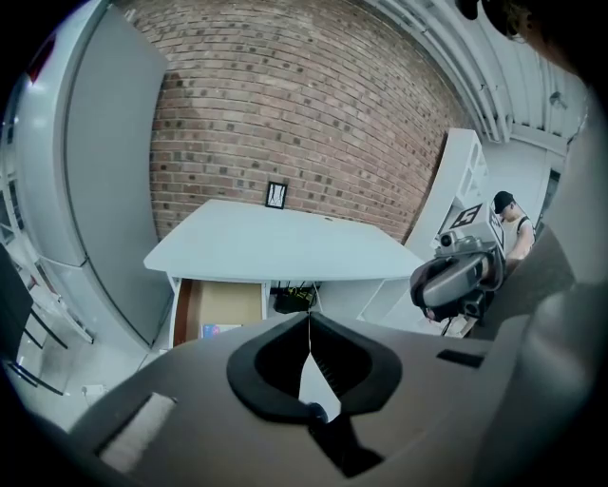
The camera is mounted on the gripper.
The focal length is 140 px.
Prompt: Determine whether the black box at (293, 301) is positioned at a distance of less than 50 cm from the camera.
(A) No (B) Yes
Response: A

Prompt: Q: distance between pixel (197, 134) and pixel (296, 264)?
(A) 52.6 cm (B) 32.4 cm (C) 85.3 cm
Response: C

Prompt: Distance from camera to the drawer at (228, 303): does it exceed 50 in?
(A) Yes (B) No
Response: B

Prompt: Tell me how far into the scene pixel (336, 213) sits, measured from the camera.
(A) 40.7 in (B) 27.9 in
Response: A

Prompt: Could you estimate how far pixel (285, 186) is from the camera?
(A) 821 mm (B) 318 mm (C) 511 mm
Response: A

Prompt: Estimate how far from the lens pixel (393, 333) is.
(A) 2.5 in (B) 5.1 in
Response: A

